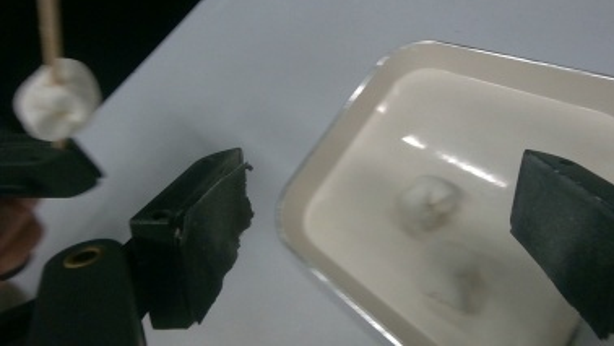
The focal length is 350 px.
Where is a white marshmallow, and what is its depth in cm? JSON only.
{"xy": [54, 106], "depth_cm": 11.8}
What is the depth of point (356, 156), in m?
0.223
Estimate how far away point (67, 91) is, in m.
0.117
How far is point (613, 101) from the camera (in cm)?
16.3
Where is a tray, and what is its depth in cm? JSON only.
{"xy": [455, 106], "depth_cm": 21.0}
